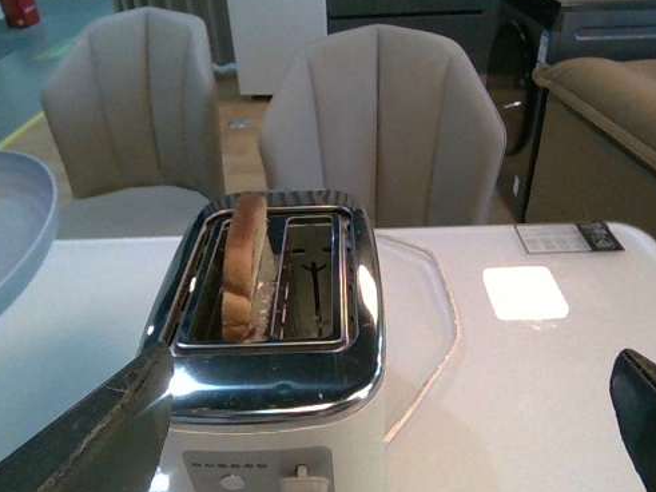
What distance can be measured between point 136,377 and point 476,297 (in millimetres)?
587

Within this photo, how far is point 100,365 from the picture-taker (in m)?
0.568

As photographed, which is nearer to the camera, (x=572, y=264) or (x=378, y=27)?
(x=572, y=264)

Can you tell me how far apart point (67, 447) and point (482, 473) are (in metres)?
0.438

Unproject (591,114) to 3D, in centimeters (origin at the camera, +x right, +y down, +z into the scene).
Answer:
(74.1, -37.0, 146.1)

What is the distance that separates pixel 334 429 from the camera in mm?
285

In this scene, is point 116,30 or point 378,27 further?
point 116,30

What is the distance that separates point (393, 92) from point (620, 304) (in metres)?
0.630

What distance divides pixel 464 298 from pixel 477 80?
22.28 inches

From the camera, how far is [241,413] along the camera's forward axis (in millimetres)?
279

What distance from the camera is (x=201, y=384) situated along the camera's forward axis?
0.956 ft

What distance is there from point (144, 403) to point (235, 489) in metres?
0.250

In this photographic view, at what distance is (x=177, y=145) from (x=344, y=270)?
3.755 ft

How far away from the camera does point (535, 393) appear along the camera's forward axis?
20.09 inches

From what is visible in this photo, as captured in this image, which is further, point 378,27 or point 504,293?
point 378,27

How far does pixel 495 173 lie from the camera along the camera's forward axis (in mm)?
1044

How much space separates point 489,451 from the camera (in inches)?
18.11

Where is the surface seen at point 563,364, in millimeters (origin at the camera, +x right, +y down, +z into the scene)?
(244, 123, 541)

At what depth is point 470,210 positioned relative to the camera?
1.089 meters

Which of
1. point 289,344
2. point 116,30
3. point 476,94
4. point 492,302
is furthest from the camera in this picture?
point 116,30

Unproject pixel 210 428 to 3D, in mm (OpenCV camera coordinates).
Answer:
(-61, 96, 280)

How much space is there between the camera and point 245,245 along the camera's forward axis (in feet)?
1.104

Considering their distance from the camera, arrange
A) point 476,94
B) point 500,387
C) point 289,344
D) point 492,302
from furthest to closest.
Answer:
point 476,94 > point 492,302 > point 500,387 > point 289,344
